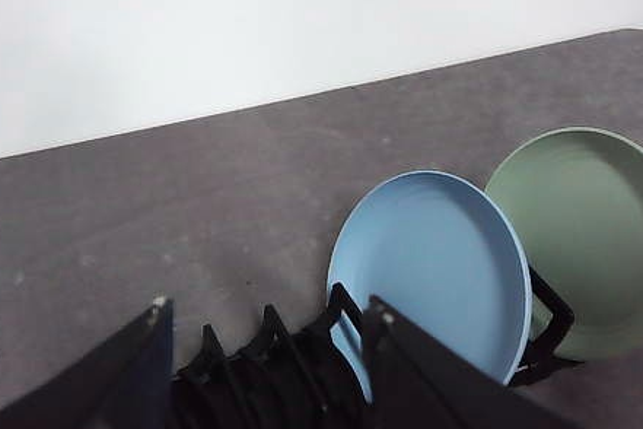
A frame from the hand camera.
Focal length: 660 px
Relative to where the jaws point in the wrist view, the rack at pixel (266,396) is 27.9 cm down.
The remaining forward travel before the fingers are even with the rack at pixel (266,396) is 33.3 cm.
The arm's lateral step to align the jaws with the rack at pixel (266,396) is 0.3 cm left.
